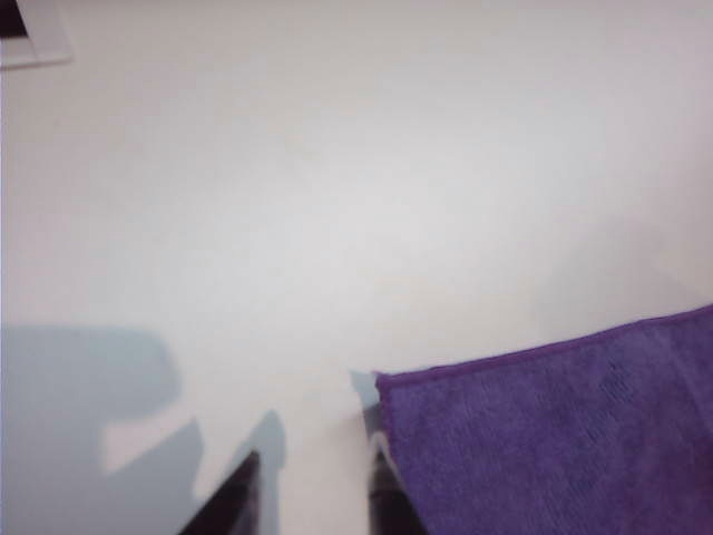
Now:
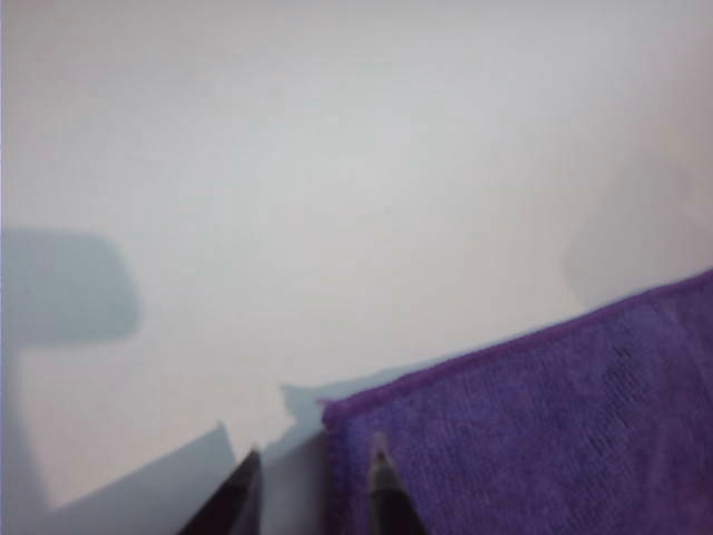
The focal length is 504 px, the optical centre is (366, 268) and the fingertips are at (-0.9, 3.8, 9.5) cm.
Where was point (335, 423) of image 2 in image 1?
[384, 389]
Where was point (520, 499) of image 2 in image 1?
[528, 469]
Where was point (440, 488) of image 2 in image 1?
[462, 452]
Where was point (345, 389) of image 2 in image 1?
[393, 368]
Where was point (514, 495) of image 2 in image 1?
[522, 465]
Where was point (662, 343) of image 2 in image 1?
[650, 360]
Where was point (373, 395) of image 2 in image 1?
[412, 376]
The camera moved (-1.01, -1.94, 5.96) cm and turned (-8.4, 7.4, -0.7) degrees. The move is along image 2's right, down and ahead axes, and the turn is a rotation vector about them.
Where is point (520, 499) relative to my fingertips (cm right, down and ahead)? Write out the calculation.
Same point in image 1: (528, 469)
Lens distortion: small
Without the rotation = (528, 469) rotated by (8.4, -7.4, 0.7) degrees = (451, 384)
Disparity in y = 384 - 499 = -115 px
Pixels from centre = 384 - 268 = 116 px
Depth = (focal length * move down - pixels from centre * move ahead) / disparity = (504 * (-1.94) - 116 * 5.96) / (-115) = (-977.76 - 691.36) / (-115) = -1669.12 / (-115) = 14.5 cm
Right of the camera = (x - centre x) * depth / focal length = (520 - 366) * 14.5 / 504 = 4.4 cm
Down from the camera = (y - centre y) * depth / focal length = (499 - 268) * 14.5 / 504 = 6.6 cm
From the fingertips = (right, down, depth) - fingertips = (4.4, 6.6, 14.5) - (-0.9, 3.8, 9.5) = (5.3, 2.8, 5.0) cm
If I closed now, would that point be between the fingertips? no
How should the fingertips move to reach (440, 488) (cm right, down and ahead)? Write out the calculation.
Same point in image 1: (462, 452)
Lens distortion: small
Without the rotation = (462, 452) rotated by (8.4, -7.4, 0.7) degrees = (392, 370)
Disparity in y = 370 - 488 = -118 px
Pixels from centre = 370 - 268 = 102 px
Depth = (focal length * move down - pixels from centre * move ahead) / disparity = (504 * (-1.94) - 102 * 5.96) / (-118) = (-977.76 - 607.92) / (-118) = -1585.68 / (-118) = 13.4 cm
Right of the camera = (x - centre x) * depth / focal length = (440 - 366) * 13.4 / 504 = 2.0 cm
Down from the camera = (y - centre y) * depth / focal length = (488 - 268) * 13.4 / 504 = 5.8 cm
From the fingertips = (right, down, depth) - fingertips = (2.0, 5.8, 13.4) - (-0.9, 3.8, 9.5) = (2.9, 2.0, 3.9) cm
If I closed now, would that point be between the fingertips? no
